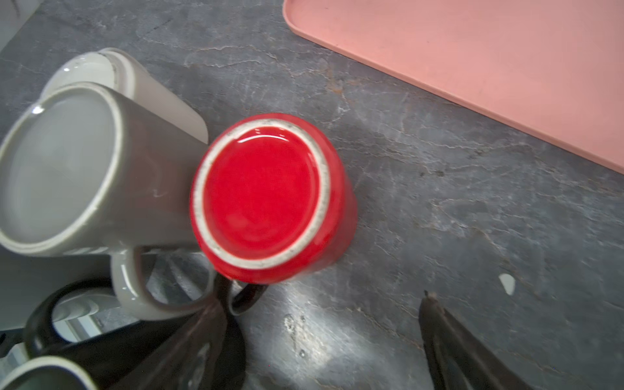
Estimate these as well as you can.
Out of the white mug at (109, 67) and the pink tray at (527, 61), the TCP is closer to the white mug.
Along the tool axis, the base-up gray mug at (98, 164) sits beyond the tool tip by 25mm.
In the gripper frame, the vertical correction needed to align with the base-up gray mug at (98, 164) is 54mm up.
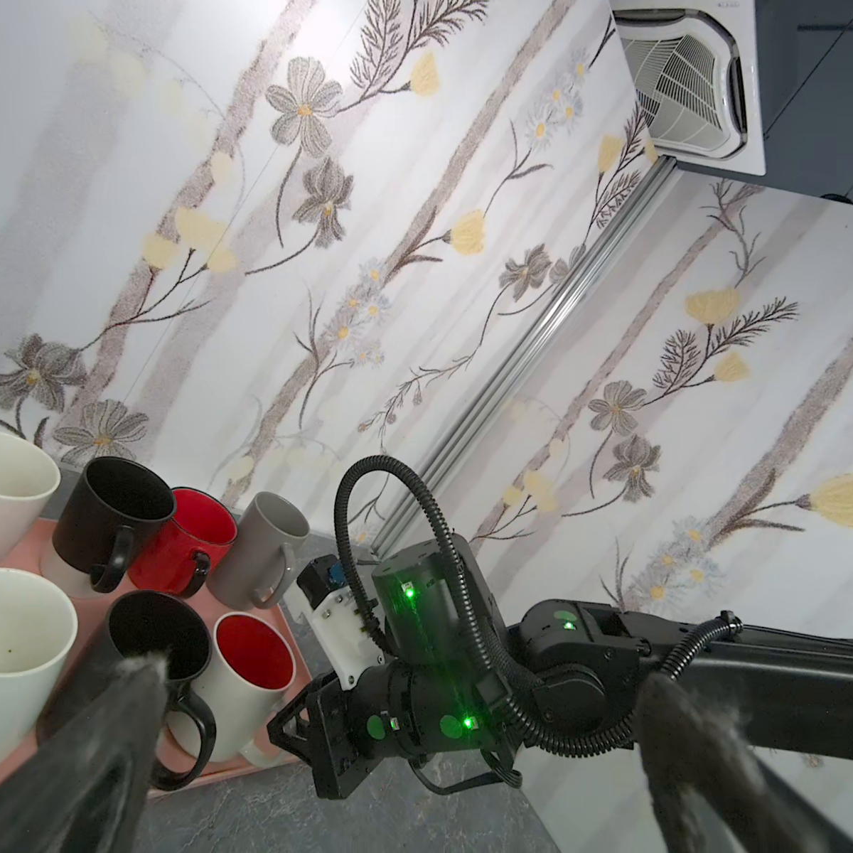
Along the tool axis, the black mug at (151, 623) sits beyond the tool tip by 216mm.
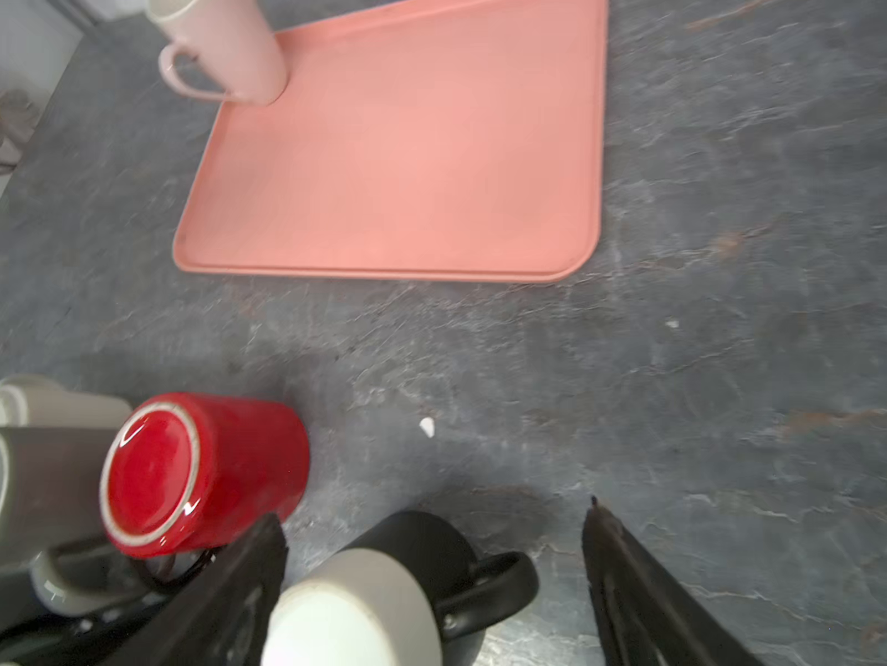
Along the tool axis, the red mug sits beyond the tool tip by 88mm.
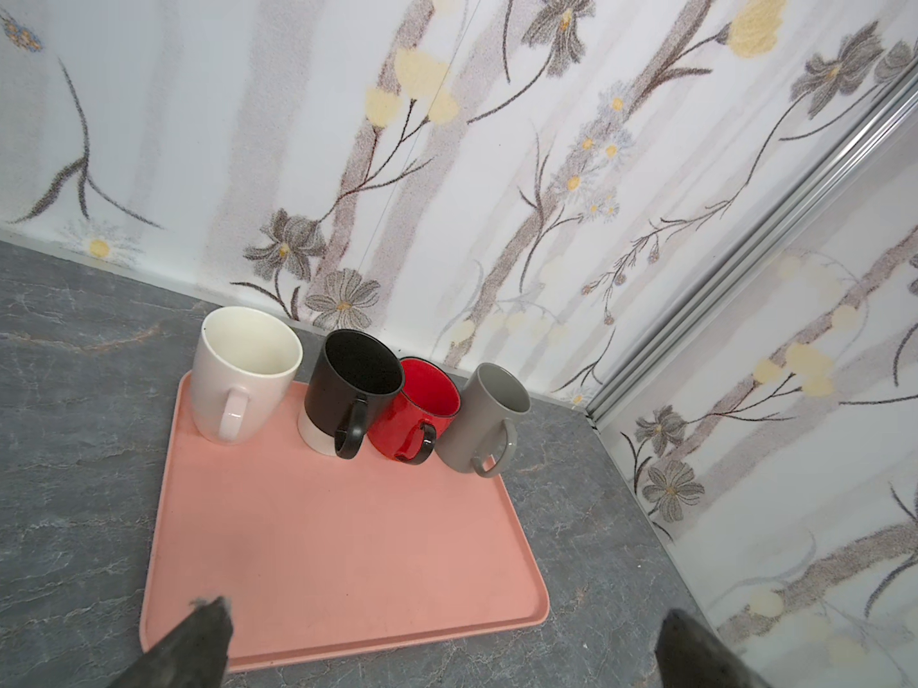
Along the tool axis, the grey mug at (481, 435) sits beyond the tool tip by 366mm.
